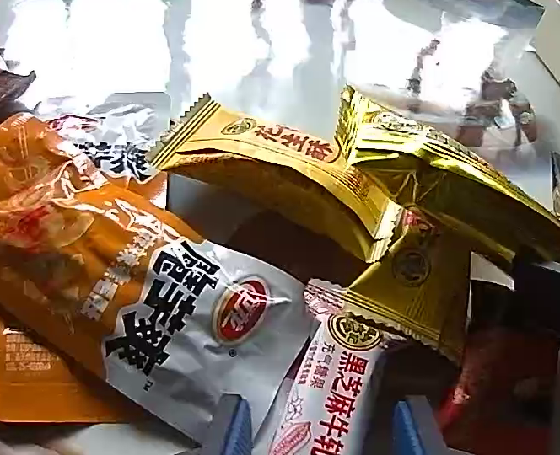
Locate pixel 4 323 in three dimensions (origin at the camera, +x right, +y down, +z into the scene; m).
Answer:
(-0.077, 0.025, 0.128)

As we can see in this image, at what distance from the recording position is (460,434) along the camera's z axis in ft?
0.423

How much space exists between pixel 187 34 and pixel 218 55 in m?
0.022

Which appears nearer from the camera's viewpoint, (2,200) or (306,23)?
(2,200)

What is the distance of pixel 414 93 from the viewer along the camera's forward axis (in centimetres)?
22.2

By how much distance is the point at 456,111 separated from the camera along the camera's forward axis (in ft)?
0.718

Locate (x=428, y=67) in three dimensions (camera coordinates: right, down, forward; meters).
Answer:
(0.071, -0.079, 0.237)

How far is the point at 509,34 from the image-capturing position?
0.279m

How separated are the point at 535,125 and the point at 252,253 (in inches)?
6.18

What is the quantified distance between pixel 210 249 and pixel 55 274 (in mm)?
45

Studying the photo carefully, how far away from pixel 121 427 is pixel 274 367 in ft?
0.145

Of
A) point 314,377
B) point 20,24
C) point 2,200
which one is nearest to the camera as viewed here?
point 314,377

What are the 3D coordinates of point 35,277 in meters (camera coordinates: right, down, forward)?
(-0.067, 0.012, 0.131)

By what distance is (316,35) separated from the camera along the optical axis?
239mm

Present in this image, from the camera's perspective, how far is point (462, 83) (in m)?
0.234

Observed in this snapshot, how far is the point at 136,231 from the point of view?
14.1 cm

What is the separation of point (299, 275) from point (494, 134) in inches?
4.69

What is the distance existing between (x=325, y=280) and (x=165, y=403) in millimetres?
60

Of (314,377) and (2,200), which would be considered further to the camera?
(2,200)

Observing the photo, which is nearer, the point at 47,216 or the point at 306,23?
the point at 47,216

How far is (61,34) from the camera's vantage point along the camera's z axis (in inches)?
8.68

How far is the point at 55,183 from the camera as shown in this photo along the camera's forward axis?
0.144m

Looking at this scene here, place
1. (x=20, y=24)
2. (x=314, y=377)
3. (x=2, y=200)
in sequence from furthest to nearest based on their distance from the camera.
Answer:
(x=20, y=24) > (x=2, y=200) > (x=314, y=377)
